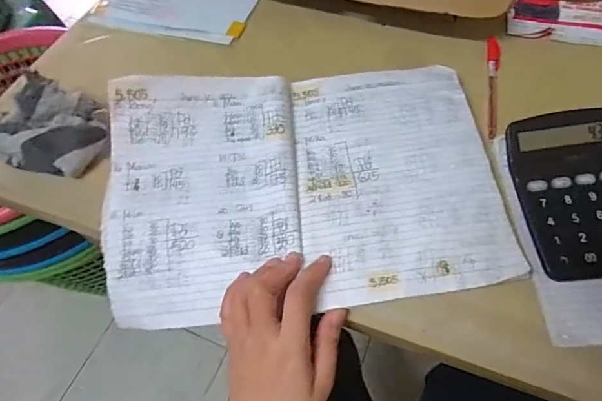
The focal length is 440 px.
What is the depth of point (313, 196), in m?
0.39
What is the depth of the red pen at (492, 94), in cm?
48.2
